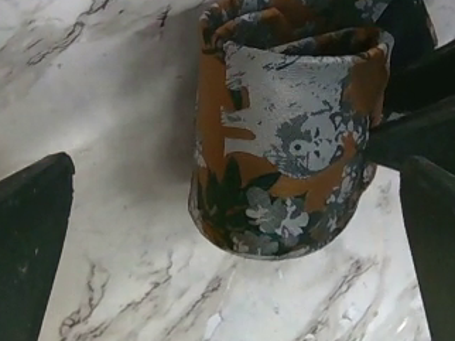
**Question:** how much to nudge the hand left or right for the fabric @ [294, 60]
Report lengths in centimeters.
**Answer:** 1.7 cm right.

**Question:** What depth does the camera see the fabric at? Report lengths in centimeters.
**Answer:** 16.4 cm.

